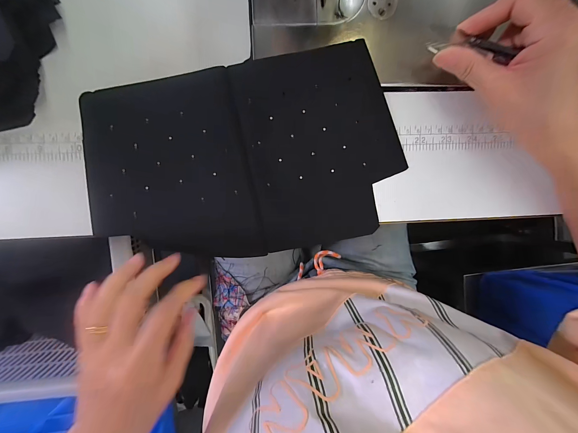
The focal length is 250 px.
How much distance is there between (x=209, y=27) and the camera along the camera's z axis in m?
0.213

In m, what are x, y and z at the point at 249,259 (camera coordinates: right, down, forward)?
(-0.058, 0.064, 0.362)

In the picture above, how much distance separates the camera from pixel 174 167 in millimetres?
216

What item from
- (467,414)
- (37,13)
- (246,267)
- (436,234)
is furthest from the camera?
(436,234)

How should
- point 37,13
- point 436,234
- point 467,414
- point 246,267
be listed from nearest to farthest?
point 467,414 → point 37,13 → point 246,267 → point 436,234

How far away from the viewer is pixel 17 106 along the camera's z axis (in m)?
0.191

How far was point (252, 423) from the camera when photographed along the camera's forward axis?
17.8 centimetres

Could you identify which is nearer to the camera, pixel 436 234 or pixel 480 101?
pixel 480 101

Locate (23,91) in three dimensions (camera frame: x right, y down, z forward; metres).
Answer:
(-0.203, -0.096, 0.188)

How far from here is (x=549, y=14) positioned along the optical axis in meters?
0.158

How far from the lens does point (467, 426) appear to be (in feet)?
0.493

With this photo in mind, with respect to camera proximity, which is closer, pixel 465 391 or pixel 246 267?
pixel 465 391

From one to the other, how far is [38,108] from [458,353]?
1.265 ft

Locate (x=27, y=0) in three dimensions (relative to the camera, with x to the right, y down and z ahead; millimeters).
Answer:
(-184, -152, 173)

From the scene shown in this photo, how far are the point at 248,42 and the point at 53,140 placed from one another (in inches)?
7.30

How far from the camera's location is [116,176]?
0.696ft

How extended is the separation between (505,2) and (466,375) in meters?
0.261

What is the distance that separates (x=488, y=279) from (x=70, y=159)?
2.220 feet

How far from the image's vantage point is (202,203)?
8.59 inches

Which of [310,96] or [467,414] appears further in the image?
[310,96]

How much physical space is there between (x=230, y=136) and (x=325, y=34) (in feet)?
0.400

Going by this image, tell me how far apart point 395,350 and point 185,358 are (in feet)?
0.553

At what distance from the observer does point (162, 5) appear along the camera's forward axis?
0.211m
